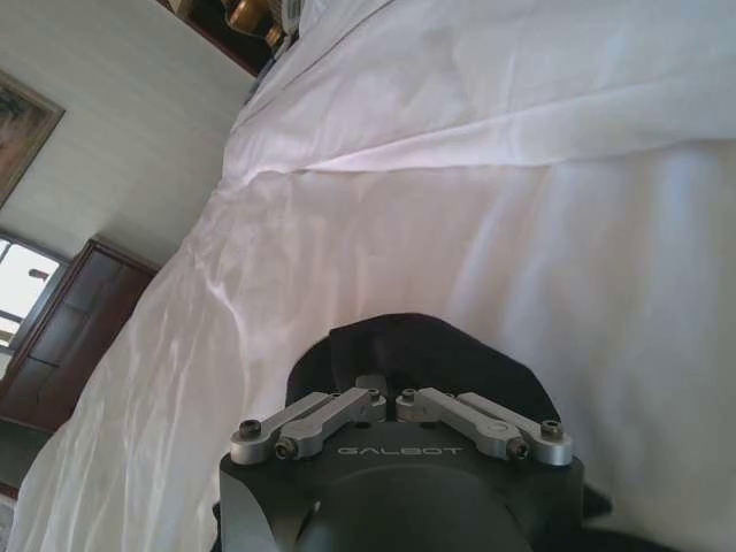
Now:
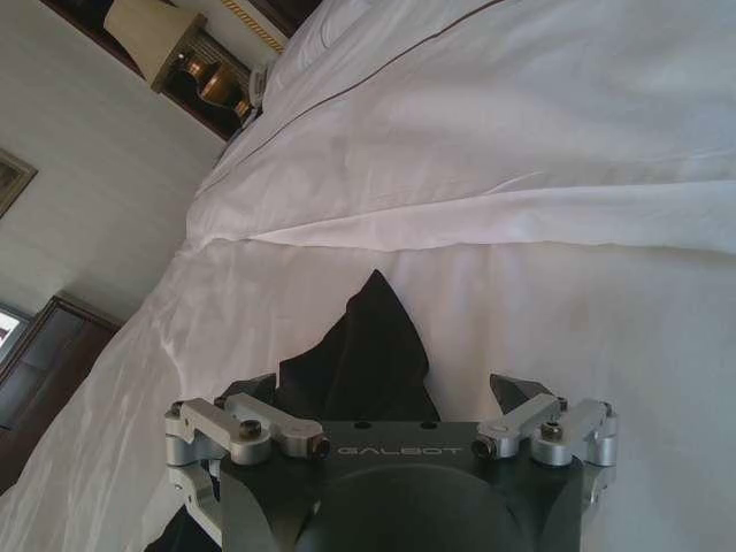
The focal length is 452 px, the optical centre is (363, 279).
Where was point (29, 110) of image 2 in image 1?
[51, 45]
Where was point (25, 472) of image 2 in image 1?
[78, 410]
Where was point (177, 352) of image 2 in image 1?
[230, 295]
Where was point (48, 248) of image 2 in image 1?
[81, 191]
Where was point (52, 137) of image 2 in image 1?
[77, 74]
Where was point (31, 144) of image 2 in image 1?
[57, 81]
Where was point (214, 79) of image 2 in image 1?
[243, 3]
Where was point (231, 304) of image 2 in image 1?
[294, 241]
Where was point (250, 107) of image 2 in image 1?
[282, 35]
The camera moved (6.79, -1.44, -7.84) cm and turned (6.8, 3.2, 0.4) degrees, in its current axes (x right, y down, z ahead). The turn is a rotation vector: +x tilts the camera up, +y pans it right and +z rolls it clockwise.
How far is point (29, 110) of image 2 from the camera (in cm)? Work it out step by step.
In image 1: (51, 45)
Lens distortion: small
Without the rotation = (51, 45) rotated by (-6.8, -3.2, -0.4) degrees = (29, 104)
Parallax in y = 104 - 110 = -6 px, too small to triangulate
Estimated depth: about 286.8 cm
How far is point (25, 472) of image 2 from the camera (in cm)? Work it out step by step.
In image 1: (78, 410)
Lens distortion: small
Without the rotation = (78, 410) rotated by (-6.8, -3.2, -0.4) degrees = (29, 479)
Parallax in y = 479 - 472 = 7 px, too small to triangulate
Estimated depth: about 122.4 cm
